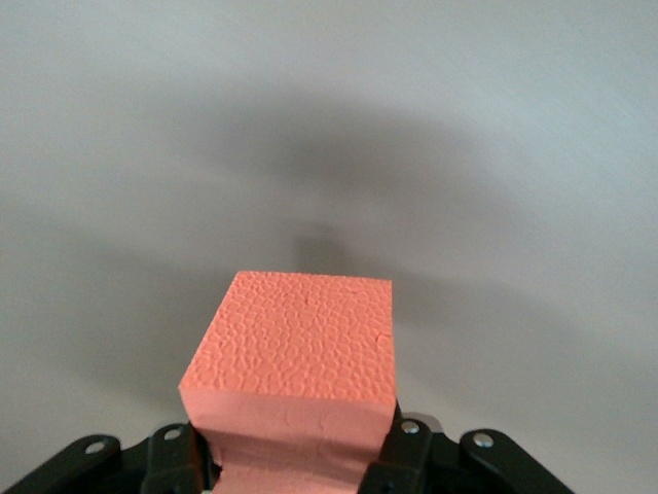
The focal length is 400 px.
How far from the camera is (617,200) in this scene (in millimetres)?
198

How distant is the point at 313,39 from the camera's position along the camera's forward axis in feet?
0.71

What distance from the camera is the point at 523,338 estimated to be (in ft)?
0.75

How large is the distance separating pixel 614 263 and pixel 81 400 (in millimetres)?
417

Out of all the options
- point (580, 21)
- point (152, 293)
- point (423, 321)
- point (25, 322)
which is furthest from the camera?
point (25, 322)

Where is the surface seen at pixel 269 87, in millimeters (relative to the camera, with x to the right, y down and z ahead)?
(-36, -93, 230)

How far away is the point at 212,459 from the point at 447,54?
20.5 cm

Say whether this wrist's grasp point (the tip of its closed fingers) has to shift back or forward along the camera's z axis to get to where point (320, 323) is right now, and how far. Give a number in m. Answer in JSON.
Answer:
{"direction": "back", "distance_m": 0.035}

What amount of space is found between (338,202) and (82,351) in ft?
0.86

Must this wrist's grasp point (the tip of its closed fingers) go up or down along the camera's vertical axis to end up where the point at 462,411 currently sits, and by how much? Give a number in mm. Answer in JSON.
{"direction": "down", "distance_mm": 44}

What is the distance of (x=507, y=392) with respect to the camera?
24.1 cm

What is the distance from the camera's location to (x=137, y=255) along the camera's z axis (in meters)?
0.29

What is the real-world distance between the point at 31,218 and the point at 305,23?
0.26 m

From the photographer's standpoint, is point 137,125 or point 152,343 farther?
point 152,343

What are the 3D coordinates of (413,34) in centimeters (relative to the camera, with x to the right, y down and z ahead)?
(4.2, -11.0, 20.2)

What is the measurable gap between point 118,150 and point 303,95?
138 millimetres

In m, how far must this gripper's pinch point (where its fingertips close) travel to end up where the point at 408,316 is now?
0.10

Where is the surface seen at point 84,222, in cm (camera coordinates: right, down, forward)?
(-18.4, -1.9, 29.5)

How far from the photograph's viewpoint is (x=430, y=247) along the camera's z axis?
0.754ft

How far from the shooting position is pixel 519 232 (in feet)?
0.70

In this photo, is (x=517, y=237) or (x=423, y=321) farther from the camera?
(x=423, y=321)

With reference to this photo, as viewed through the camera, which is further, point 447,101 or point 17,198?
point 17,198

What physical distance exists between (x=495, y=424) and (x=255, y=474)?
184mm

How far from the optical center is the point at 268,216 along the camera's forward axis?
0.828 feet

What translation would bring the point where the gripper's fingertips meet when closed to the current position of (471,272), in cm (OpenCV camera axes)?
(9.1, -4.6, 6.3)

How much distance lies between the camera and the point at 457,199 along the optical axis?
0.717 feet

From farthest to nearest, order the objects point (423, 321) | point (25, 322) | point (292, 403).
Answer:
point (25, 322) > point (423, 321) > point (292, 403)
